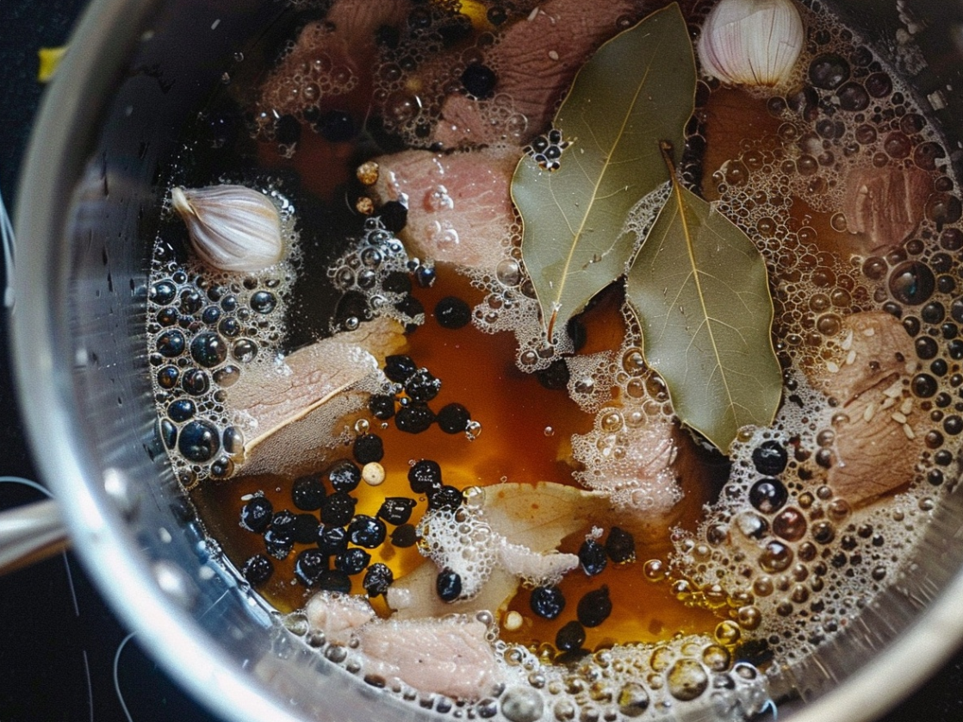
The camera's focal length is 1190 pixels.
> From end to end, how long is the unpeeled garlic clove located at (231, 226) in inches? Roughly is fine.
close to 1 inch
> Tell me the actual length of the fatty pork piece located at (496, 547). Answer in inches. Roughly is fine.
Around 2 inches long.
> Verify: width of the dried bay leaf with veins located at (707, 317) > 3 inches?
no
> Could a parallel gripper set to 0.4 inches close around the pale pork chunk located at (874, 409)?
no
